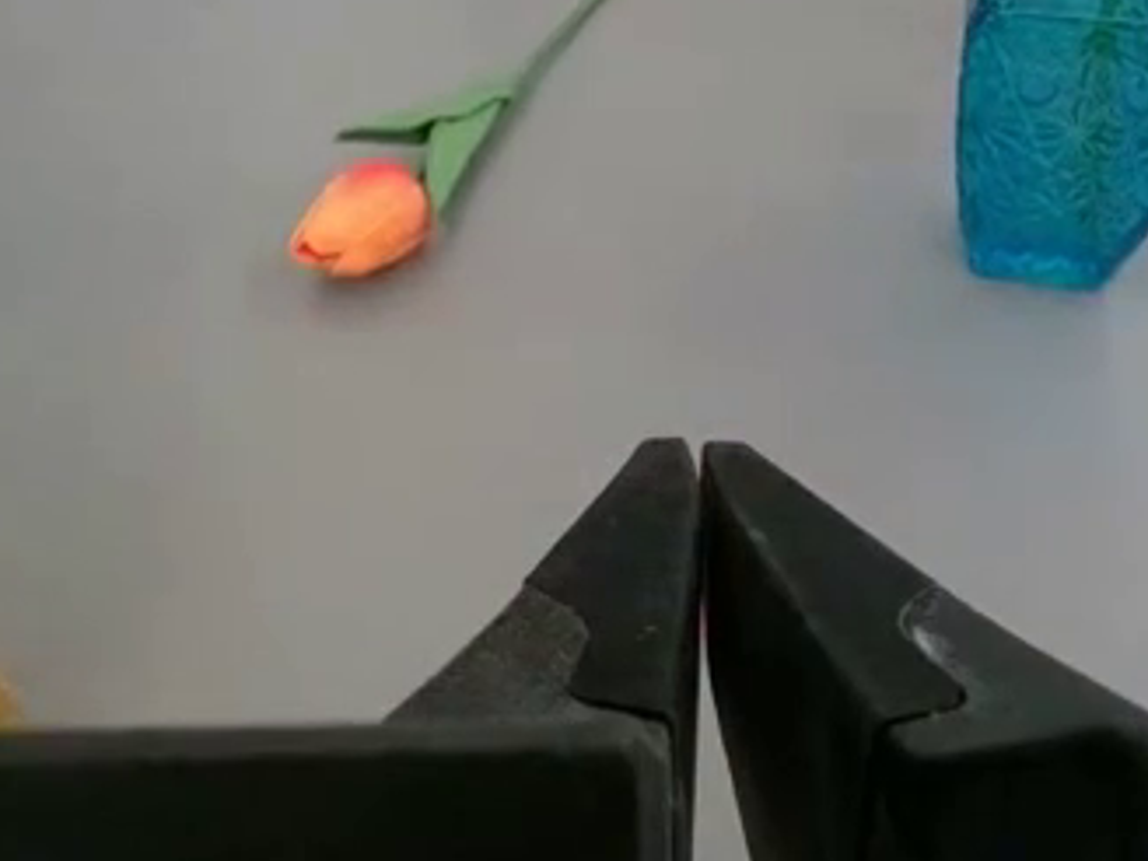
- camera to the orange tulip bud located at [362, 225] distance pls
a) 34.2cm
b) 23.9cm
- a
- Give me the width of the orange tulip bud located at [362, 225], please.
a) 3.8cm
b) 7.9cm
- a
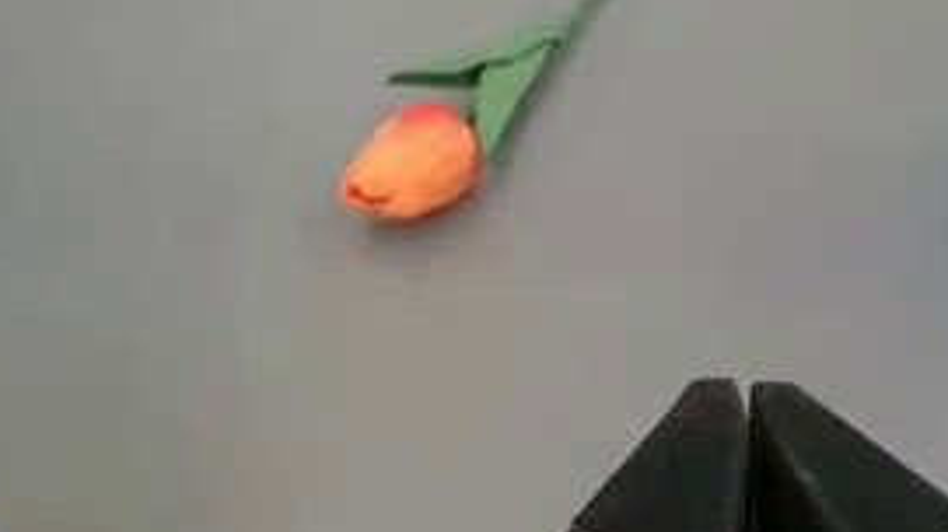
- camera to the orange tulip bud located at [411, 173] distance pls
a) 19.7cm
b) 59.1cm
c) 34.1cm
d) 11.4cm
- c
